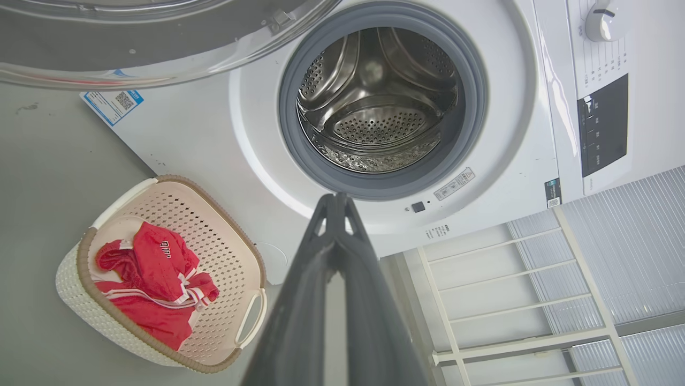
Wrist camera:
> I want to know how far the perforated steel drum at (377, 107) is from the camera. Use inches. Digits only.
32.2
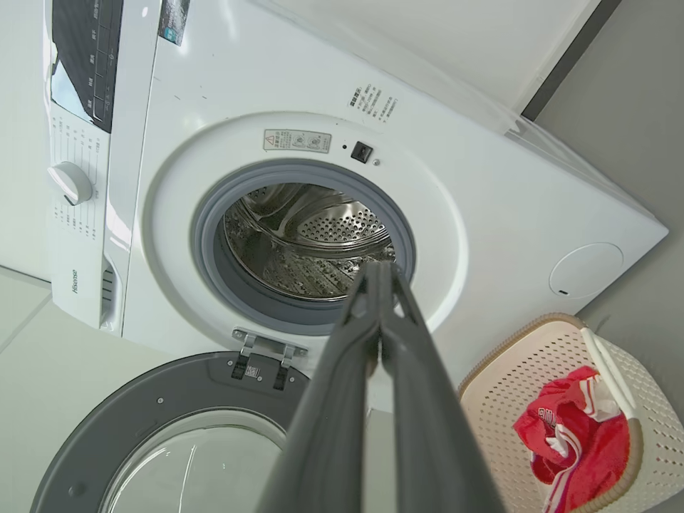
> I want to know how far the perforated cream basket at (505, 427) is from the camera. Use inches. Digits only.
24.2
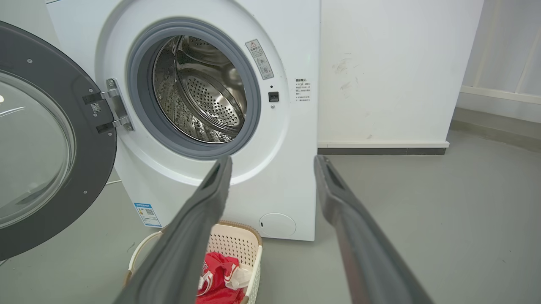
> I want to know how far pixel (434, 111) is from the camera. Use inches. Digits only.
37.8
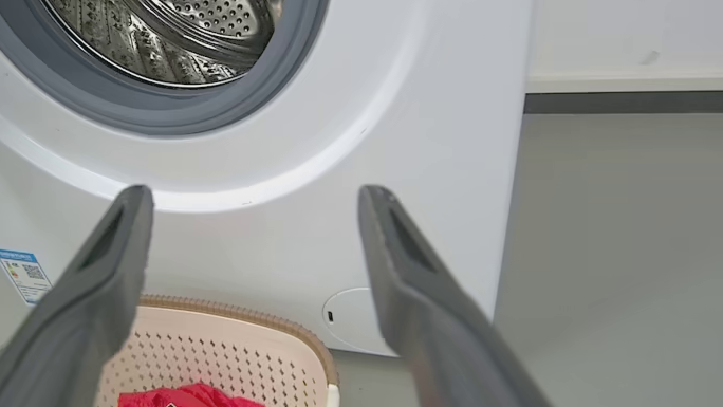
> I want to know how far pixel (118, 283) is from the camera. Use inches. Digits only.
3.3
